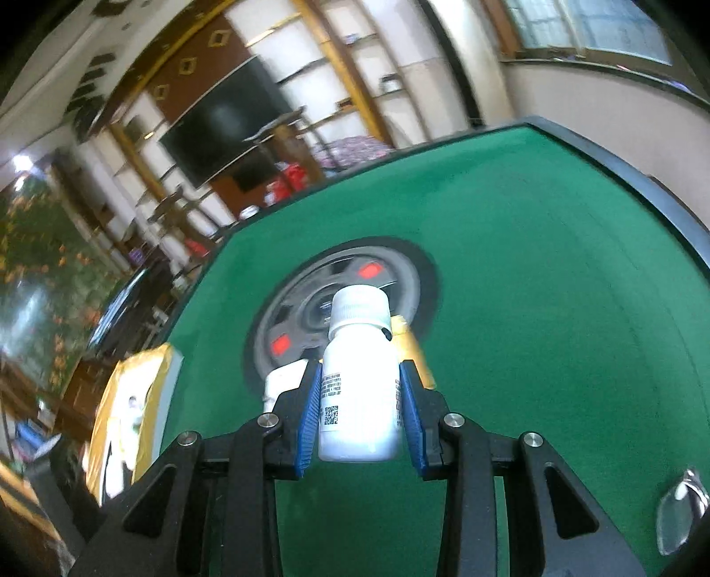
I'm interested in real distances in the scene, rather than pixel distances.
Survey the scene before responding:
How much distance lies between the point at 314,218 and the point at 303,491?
0.44 m

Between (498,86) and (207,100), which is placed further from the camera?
(207,100)

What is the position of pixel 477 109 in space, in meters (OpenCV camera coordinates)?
(0.742, -1.168, 1.243)

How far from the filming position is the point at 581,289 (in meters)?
0.17

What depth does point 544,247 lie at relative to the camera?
0.21m

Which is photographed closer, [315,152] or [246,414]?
[246,414]

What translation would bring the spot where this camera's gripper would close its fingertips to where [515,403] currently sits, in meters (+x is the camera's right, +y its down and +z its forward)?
(0.101, 0.028, 0.015)

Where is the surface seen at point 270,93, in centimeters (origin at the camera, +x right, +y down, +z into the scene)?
(-61.4, -150.1, 149.3)

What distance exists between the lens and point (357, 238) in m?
0.36

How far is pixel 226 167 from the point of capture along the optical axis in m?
2.01

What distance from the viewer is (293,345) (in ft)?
0.91

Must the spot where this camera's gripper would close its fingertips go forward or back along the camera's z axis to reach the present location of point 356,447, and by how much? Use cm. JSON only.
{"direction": "back", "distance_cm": 4.4}

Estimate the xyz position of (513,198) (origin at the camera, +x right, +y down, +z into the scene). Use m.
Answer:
(0.193, -0.126, 0.279)

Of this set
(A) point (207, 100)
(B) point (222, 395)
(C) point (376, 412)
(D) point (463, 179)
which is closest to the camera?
(C) point (376, 412)

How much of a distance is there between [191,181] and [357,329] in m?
2.70

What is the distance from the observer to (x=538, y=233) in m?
0.23

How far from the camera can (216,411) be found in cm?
26.1

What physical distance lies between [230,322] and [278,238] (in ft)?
0.67

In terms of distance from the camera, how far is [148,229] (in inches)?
95.87

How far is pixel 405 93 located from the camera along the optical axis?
4.931 ft

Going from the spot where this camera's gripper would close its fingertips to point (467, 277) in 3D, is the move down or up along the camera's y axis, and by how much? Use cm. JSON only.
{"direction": "up", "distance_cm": 5.8}

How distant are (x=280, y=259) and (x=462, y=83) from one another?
1631 millimetres

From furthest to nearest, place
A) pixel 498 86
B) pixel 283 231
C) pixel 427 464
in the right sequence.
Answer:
pixel 498 86
pixel 283 231
pixel 427 464

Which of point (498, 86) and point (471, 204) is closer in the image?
point (471, 204)

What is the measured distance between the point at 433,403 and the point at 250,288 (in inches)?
15.33

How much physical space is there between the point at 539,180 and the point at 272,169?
2.19 meters

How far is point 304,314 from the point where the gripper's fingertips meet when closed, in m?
0.18
